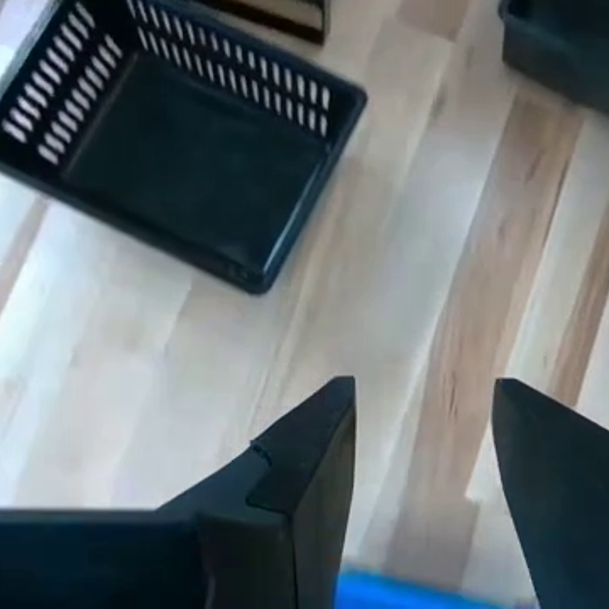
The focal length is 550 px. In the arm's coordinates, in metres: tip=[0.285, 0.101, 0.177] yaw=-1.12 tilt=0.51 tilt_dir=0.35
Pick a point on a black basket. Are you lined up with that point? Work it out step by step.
Black basket: at (171, 126)
Spot straight below the gripper: (384, 398)
Gap right in the picture ≈ -0.122 m
Gap up in the picture ≈ 0.154 m
Picture right, in the arm's axes = (cos(yaw), sin(yaw)) = (cos(-1.12), sin(-1.12)) = (0.436, -0.900)
Picture up, in the arm's axes = (-sin(yaw), cos(yaw)) = (0.900, 0.436)
Move = gap right × picture right + gap up × picture up = -0.122 × (0.436, -0.900) + 0.154 × (0.900, 0.436) = (0.085, 0.177) m
Goal = tip + move = (0.285, 0.101) + (0.085, 0.177) = (0.370, 0.278) m
Length of the move = √(0.085² + 0.177²) = 0.196 m
Lined up (within 0.02 m)? 0.196 ≥ 0.02, so no
